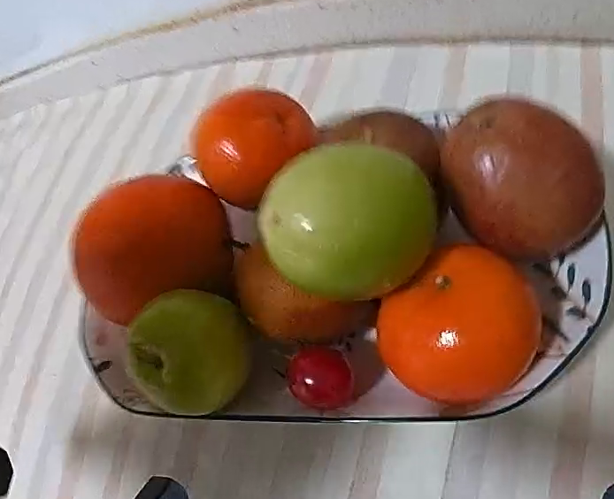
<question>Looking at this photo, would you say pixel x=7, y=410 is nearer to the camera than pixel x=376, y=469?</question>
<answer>No</answer>
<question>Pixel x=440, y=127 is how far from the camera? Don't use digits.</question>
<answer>Twenty-seven centimetres</answer>
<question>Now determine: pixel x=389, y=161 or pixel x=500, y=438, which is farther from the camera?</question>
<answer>Pixel x=500, y=438</answer>
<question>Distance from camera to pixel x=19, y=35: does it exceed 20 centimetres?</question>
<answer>Yes</answer>
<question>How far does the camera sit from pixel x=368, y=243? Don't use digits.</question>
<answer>Seventeen centimetres</answer>
